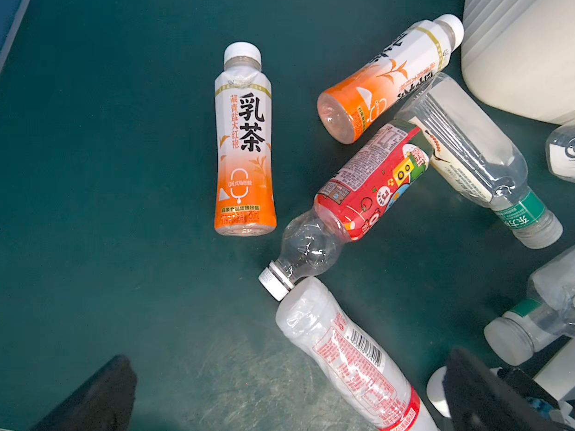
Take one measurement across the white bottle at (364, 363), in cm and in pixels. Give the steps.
Real size ~ 5.3 cm
Endpoints: (336, 389), (382, 347)
Apparent size = sqrt((382 - 336)**2 + (389 - 347)**2) = 62 px
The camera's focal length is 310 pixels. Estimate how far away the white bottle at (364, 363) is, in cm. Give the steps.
Depth = focal length * real size / apparent size = 310 * 5.3 / 62 = 26.5 cm
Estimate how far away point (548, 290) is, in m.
0.324
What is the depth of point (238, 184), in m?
0.288
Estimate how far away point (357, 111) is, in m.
0.312
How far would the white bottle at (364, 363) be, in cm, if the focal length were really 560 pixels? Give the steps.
Depth = focal length * real size / apparent size = 560 * 5.3 / 62 = 47.9 cm
